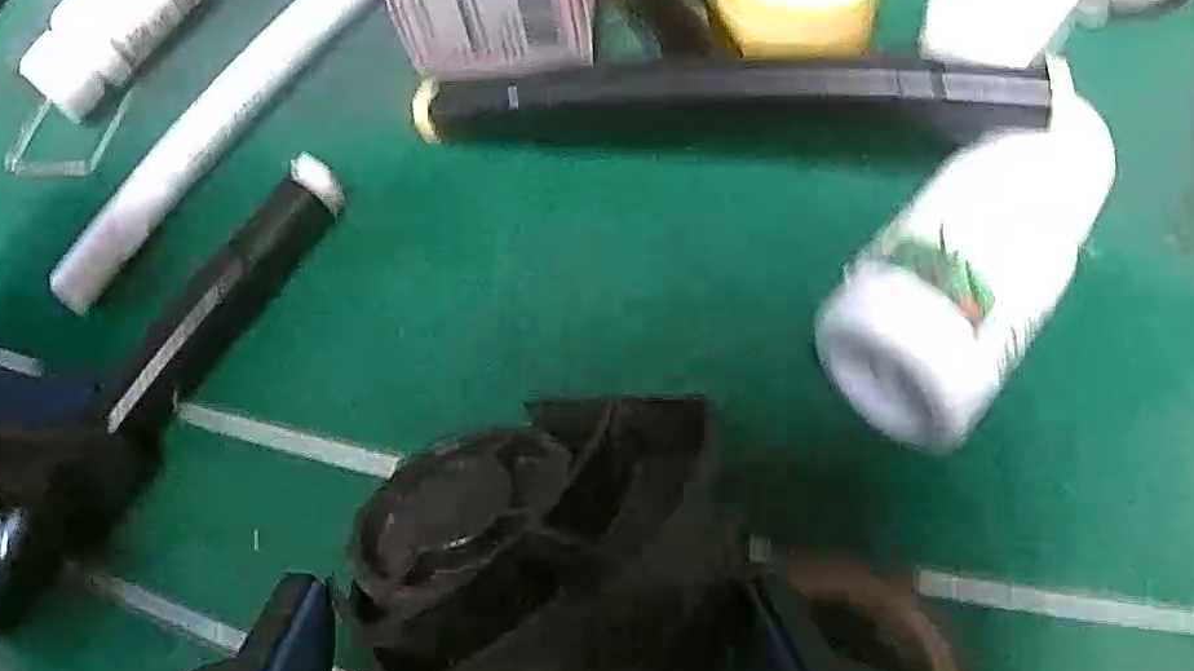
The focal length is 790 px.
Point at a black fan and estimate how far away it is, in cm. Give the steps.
Pixel: (542, 581)
Edges: (381, 666), (735, 517)
Apparent size = sqrt((735 - 381)^2 + (666 - 517)^2) = 384 px
Actual size: about 5.4 cm
Distance from the camera = focal length * actual size / apparent size = 790 * 5.4 / 384 = 11.1 cm
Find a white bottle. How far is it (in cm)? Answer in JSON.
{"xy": [943, 300], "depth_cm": 11.4}
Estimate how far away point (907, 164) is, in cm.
15.8
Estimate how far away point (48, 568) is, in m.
0.15
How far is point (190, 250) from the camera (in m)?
0.18
